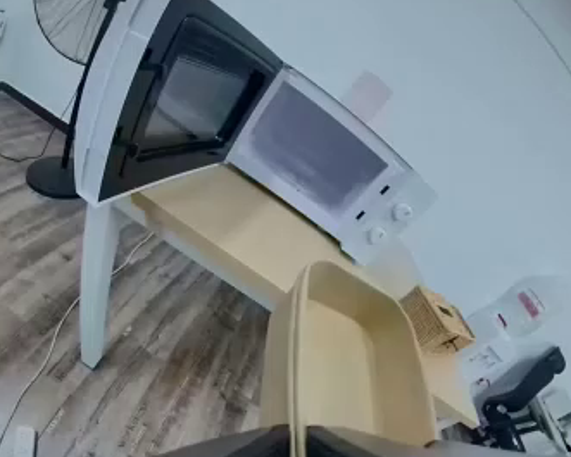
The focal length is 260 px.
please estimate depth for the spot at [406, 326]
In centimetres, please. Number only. 17.9
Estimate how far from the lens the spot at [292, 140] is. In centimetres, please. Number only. 59.6
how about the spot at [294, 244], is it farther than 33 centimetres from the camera Yes.
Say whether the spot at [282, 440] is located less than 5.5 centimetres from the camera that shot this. No.
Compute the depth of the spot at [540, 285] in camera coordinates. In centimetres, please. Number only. 128.0
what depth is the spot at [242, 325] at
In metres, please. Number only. 1.296
